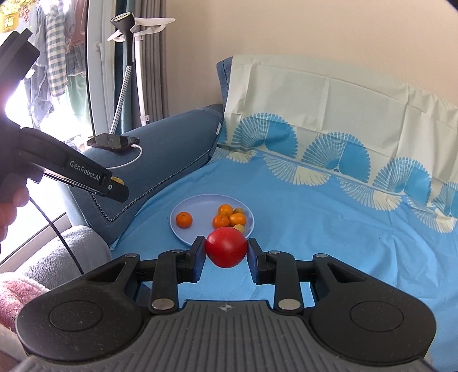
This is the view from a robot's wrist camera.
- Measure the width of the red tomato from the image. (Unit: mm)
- Close to 25 mm.
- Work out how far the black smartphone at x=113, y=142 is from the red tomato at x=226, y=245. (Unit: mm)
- That's roughly 485 mm.
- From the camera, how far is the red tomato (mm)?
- That's 124 mm.
